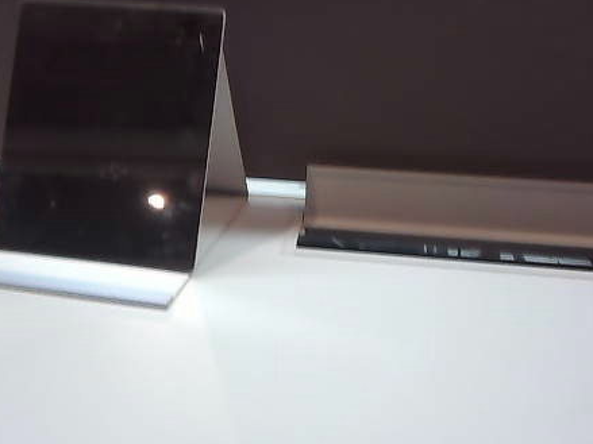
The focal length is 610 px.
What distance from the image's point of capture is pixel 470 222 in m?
0.620

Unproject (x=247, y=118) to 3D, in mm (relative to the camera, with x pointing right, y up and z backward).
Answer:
(-49, 105, -623)

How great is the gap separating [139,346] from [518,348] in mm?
266

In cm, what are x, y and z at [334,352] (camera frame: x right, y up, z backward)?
(2.6, -9.1, -42.5)

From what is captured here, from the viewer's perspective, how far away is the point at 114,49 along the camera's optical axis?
542 mm

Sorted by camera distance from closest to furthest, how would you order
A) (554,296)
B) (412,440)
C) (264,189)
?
(412,440)
(554,296)
(264,189)

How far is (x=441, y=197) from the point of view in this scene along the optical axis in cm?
61.6

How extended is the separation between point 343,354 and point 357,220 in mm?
233

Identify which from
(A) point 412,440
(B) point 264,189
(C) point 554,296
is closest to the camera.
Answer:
(A) point 412,440

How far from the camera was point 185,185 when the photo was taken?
52.3 cm

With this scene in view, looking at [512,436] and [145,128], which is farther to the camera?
[145,128]

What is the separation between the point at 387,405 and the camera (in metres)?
0.372

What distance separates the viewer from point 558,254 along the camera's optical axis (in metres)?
0.576

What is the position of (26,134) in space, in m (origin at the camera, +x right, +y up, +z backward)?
(-0.241, 0.078, -0.547)

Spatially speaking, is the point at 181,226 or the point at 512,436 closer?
the point at 512,436

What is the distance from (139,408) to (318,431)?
0.110 meters

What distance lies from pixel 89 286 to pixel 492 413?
32.7 centimetres

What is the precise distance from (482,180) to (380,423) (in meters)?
0.322

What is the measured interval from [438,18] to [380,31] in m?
0.051

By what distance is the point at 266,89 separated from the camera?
608 mm

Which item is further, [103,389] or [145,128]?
[145,128]

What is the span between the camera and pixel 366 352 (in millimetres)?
425

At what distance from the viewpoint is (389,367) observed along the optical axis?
0.408 meters
